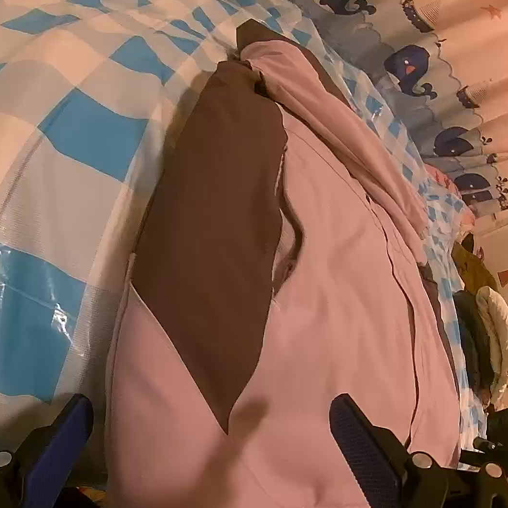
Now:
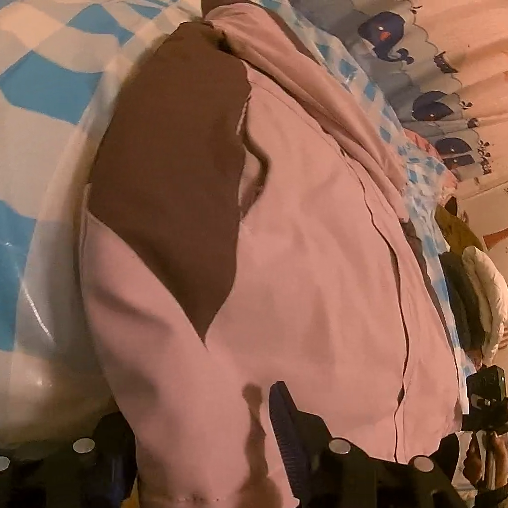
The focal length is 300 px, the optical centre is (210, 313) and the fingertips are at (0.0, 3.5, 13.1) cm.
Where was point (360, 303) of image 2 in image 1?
[378, 361]
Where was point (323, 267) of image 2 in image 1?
[344, 330]
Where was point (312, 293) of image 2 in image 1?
[330, 362]
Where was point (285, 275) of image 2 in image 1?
[306, 347]
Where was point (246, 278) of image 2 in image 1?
[269, 357]
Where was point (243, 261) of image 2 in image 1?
[269, 340]
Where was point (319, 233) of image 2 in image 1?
[343, 294]
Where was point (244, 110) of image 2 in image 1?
[281, 164]
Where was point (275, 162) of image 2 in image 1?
[308, 228]
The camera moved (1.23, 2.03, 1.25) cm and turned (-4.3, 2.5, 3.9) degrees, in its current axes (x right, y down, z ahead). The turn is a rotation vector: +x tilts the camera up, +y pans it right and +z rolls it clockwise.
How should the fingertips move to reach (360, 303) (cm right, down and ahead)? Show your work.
Same point in image 1: (378, 361)
Lens distortion: too large to triangulate
Depth ~ 19.7 cm
Right of the camera ~ 10.9 cm
Down from the camera ~ -0.8 cm
Offset = (right, down, depth) - fingertips = (10.9, -0.8, 19.7) - (0.0, 3.5, 13.1) = (10.9, -4.3, 6.6) cm
Is that point where the fingertips would close? no
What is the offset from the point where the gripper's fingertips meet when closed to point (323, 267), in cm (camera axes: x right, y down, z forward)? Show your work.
Same point in image 1: (344, 330)
Lens distortion: too large to triangulate
Depth ~ 17.6 cm
Right of the camera ~ 7.0 cm
Down from the camera ~ -2.9 cm
Offset = (right, down, depth) - fingertips = (7.0, -2.9, 17.6) - (0.0, 3.5, 13.1) = (7.0, -6.4, 4.5) cm
Is that point where the fingertips would close? no
